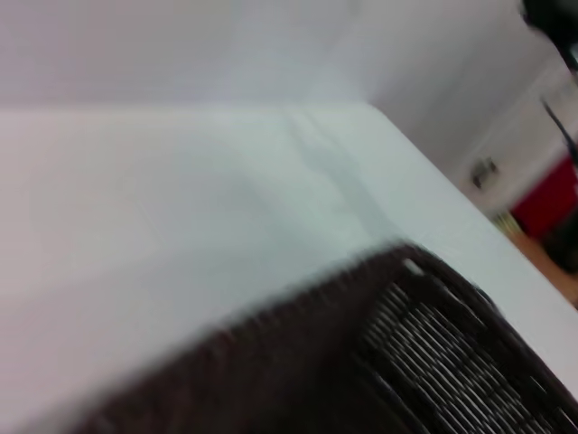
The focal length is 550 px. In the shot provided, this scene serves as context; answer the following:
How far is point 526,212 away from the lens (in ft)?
5.813

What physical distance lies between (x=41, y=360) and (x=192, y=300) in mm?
97

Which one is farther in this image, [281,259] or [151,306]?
[281,259]

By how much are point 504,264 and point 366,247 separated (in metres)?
0.200

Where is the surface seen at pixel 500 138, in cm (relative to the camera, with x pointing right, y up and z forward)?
(51.4, 19.0, 131.0)

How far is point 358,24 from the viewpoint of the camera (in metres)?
0.578

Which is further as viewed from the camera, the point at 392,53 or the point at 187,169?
the point at 392,53

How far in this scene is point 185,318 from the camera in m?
0.332

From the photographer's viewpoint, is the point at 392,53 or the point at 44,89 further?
the point at 392,53

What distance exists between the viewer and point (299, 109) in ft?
1.997

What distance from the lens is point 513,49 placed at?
3.007ft

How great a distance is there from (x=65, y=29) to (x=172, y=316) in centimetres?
20.4

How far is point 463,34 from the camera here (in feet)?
2.485

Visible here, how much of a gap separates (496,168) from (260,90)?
1.081 m

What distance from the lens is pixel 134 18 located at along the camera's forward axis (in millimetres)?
395

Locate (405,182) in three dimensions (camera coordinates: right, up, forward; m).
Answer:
(0.137, 0.042, 0.618)

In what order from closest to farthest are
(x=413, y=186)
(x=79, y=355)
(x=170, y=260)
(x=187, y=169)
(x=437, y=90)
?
(x=79, y=355) → (x=170, y=260) → (x=187, y=169) → (x=413, y=186) → (x=437, y=90)

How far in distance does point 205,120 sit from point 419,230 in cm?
23.8

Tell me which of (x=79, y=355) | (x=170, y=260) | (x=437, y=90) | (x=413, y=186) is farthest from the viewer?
(x=437, y=90)

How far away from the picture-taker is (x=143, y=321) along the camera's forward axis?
1.037 ft

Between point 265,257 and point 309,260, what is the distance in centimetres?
4.2

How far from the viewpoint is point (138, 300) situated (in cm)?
32.5

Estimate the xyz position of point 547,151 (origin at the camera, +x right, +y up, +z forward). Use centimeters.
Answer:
(66.0, 16.9, 138.5)
